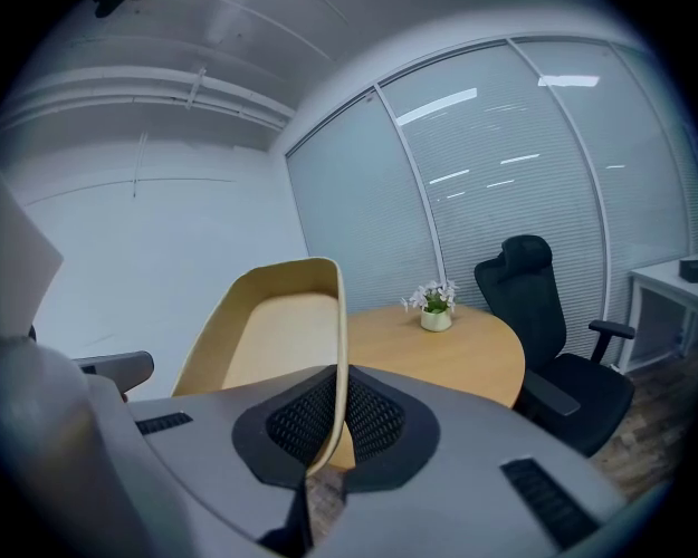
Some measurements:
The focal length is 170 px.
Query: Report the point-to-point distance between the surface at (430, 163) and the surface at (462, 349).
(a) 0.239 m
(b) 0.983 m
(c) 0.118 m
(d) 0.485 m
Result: (b)
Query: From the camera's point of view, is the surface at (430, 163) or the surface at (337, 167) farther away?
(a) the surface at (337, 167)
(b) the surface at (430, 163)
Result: (a)
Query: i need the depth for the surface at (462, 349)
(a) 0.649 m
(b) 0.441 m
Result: (b)
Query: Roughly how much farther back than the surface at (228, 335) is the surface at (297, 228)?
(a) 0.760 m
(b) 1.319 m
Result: (b)
